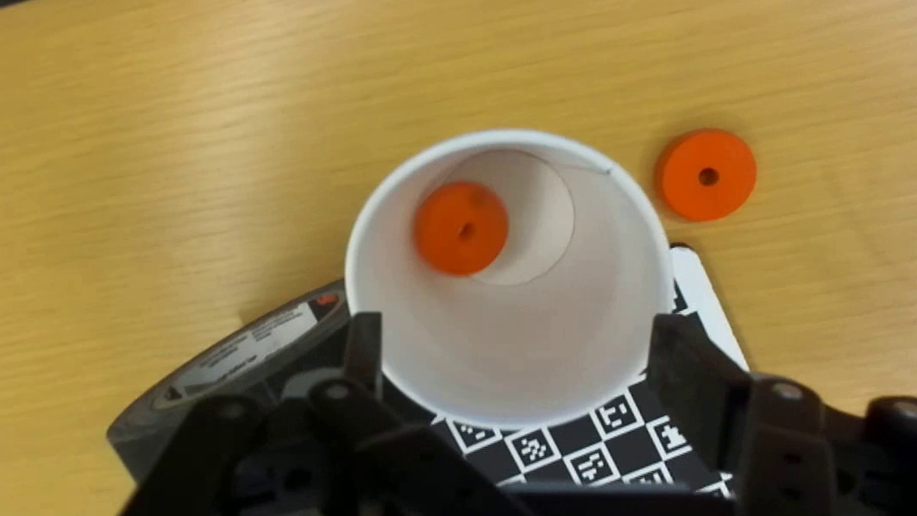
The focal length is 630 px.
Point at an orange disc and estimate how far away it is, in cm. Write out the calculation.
Location: (452, 245)
Endpoints: (460, 181), (460, 276)
Apparent span = 276 - 181 = 95 px
Physical span ~ 3.8 cm
Distance from the camera = focal length * physical span / apparent span = 630 * 3.8 / 95 = 25.2 cm
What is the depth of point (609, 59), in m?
0.253
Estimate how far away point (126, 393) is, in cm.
33.2
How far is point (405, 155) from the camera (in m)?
0.276
